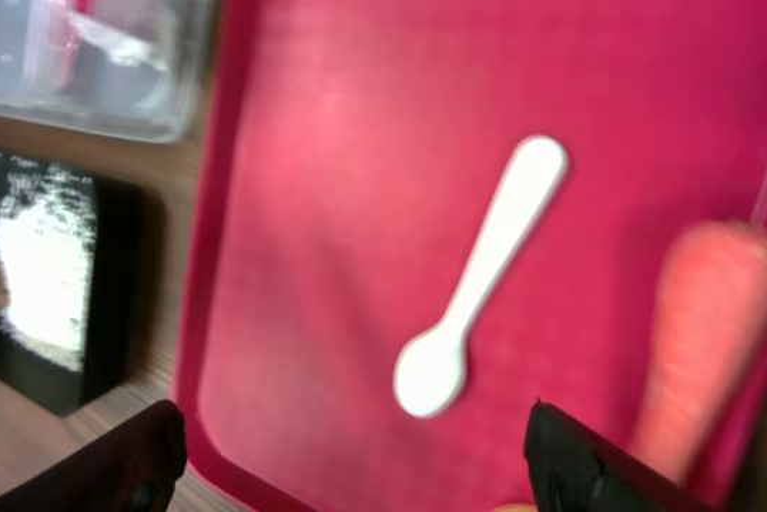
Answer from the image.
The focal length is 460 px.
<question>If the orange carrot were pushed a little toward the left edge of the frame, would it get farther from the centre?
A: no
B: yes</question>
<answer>A</answer>
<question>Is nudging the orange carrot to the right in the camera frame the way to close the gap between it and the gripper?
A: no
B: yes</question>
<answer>A</answer>
